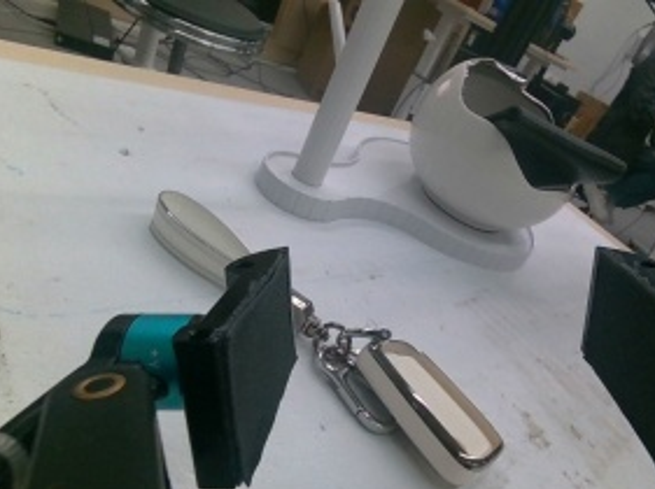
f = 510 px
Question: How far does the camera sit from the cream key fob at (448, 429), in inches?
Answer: 7.6

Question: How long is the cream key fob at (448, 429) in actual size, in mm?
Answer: 65

